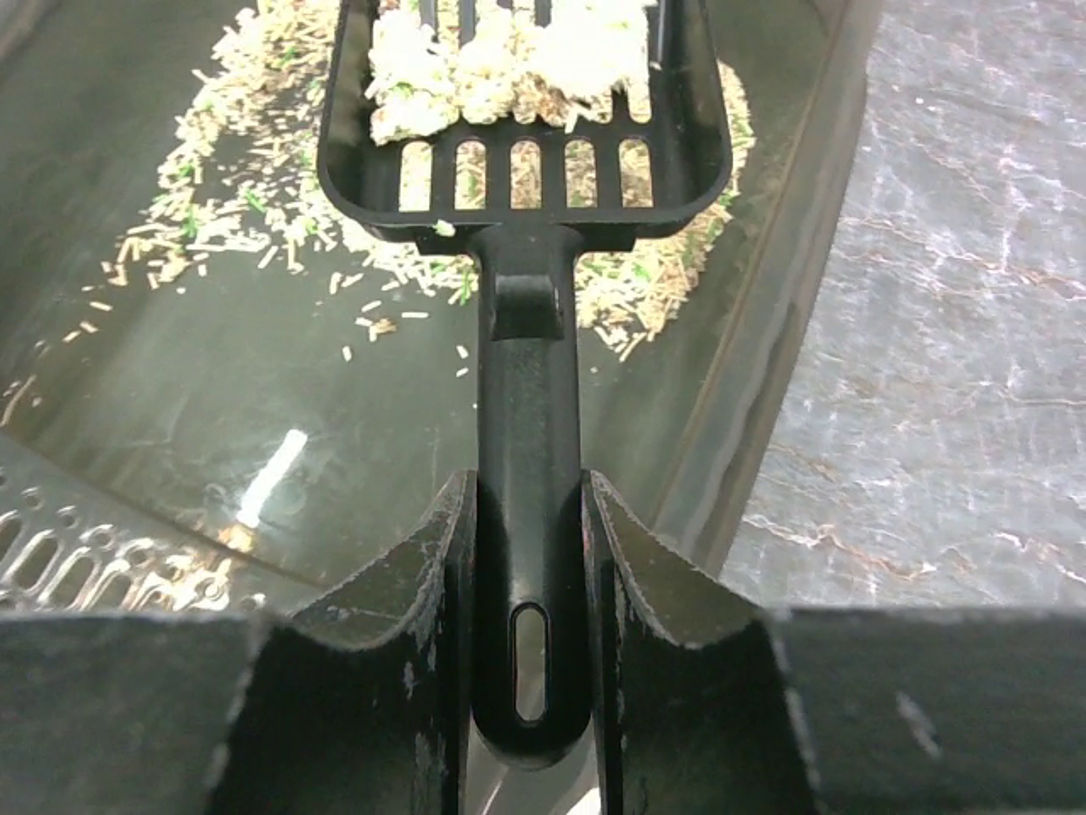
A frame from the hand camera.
Q1. Which way in the image, up or down, should the robot move the handle seen at (530, 550) to put it at the black slotted scoop seen at (526, 250)?
Options: down | up
A1. up

Q2. Is the width of the handle seen at (530, 550) over 1 centimeter?
Options: No | Yes
A2. Yes

